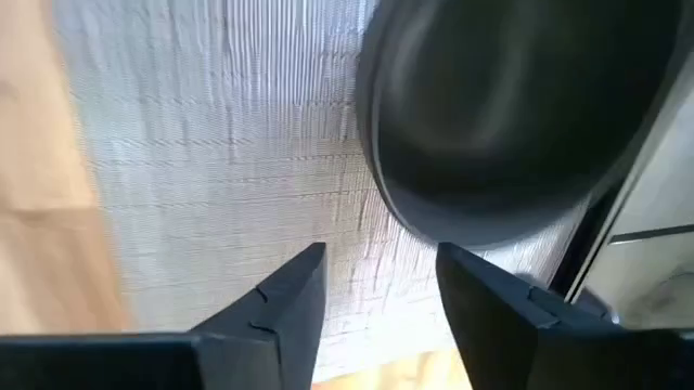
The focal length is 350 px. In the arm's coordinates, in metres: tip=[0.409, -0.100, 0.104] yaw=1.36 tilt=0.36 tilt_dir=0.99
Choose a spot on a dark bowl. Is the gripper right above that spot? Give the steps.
Dark bowl: pixel (510, 120)
Spot straight below the gripper: (315, 153)
Gap right in the picture ≈ 0.099 m
Gap up in the picture ≈ 0.016 m
Picture right, in the arm's axes = (cos(yaw), sin(yaw)) = (cos(1.36), sin(1.36)) = (0.209, 0.978)
Picture up, in the arm's axes = (-sin(yaw), cos(yaw)) = (-0.978, 0.209)
Move = gap right × picture right + gap up × picture up = 0.099 × (0.209, 0.978) + 0.016 × (-0.978, 0.209) = (0.005, 0.100) m
Goal = tip + move = (0.409, -0.100) + (0.005, 0.100) = (0.414, 0.000) m
Distance to move = √(0.005² + 0.100²) = 0.100 m
Lined up (within 0.02 m)? 0.100 ≥ 0.02, so no
